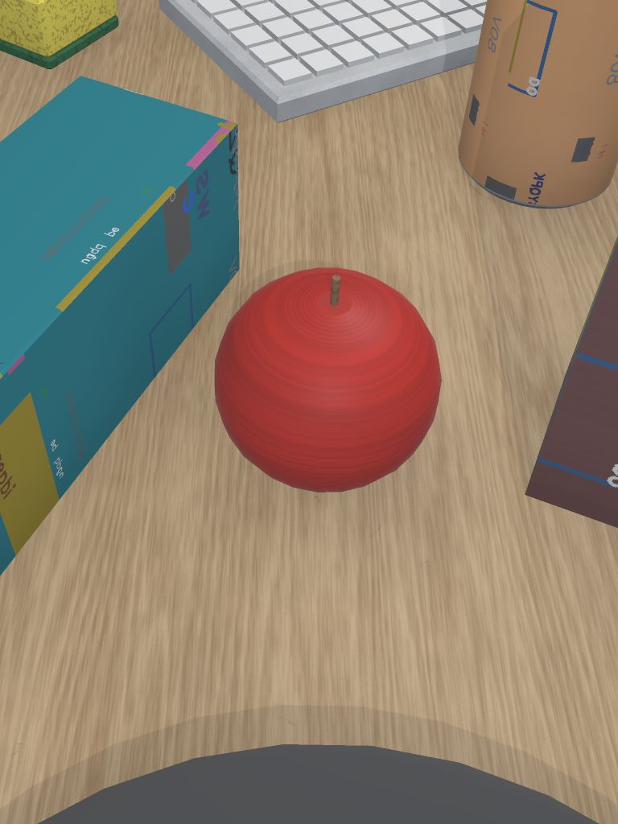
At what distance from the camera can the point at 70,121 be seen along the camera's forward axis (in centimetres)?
33.5

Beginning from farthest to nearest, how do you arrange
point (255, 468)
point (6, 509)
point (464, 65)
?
point (464, 65) → point (255, 468) → point (6, 509)

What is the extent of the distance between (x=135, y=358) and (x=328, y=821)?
16.7 cm

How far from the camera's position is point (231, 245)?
14.76 inches

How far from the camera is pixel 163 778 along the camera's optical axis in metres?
0.240

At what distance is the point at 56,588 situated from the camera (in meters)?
0.292

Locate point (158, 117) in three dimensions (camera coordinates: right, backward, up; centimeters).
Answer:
(-5.5, -33.8, 10.6)

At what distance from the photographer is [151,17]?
1.734 feet

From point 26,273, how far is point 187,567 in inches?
4.10

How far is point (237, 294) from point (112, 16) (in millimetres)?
224

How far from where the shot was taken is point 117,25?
20.38 inches

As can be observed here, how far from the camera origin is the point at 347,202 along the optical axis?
0.427 m

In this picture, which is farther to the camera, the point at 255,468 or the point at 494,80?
the point at 494,80

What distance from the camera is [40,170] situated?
0.315m

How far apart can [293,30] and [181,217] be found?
218 mm

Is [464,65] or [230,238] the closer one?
[230,238]

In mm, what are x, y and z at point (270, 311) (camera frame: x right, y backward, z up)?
(-12, -285, 30)

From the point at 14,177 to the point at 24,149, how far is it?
0.64 inches

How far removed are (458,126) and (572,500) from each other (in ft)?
0.765

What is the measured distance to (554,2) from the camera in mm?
358

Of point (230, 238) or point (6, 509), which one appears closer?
point (6, 509)

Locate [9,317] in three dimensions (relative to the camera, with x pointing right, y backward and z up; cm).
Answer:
(-8.6, -26.9, 2.7)

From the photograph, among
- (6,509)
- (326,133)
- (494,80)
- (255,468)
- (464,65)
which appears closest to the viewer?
(6,509)
